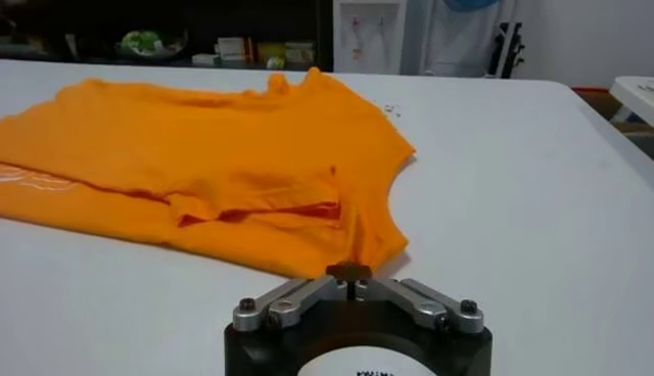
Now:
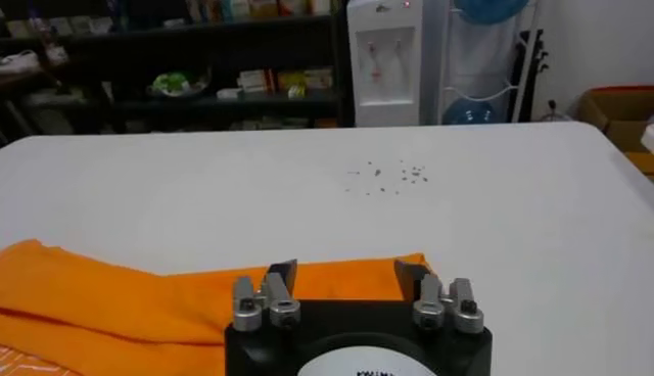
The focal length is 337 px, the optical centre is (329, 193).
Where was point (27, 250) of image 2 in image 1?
out of view
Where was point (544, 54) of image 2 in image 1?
[520, 47]
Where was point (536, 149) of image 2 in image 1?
[511, 99]
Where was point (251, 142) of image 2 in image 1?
[221, 77]
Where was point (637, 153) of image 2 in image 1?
hidden
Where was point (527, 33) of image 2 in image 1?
[507, 24]
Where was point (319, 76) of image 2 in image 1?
[300, 49]
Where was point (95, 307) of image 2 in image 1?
[23, 204]
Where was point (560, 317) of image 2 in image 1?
[525, 228]
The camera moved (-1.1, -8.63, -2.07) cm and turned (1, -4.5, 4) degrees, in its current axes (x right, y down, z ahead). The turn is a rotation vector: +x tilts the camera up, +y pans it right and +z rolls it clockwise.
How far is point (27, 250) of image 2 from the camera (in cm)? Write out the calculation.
In image 1: out of view, so can't triangulate
Depth ≈ 43.7 cm
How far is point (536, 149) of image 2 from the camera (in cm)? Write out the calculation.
In image 1: (511, 99)
Lens distortion: small
With the camera's turn undone = (511, 99) rotated by (-1, 4.5, -4) degrees = (538, 87)
Shift in y = 87 − 149 = -62 px
Pixels from centre = 87 − 193 = -106 px
Depth = (focal length × move down − pixels from centre × move ahead) ÷ shift = (337 × (-8.63) − (-106) × (-2.07)) ÷ (-62) = (-2908.31 − 219.42) ÷ (-62) = -3127.73 ÷ (-62) = 50.4 cm
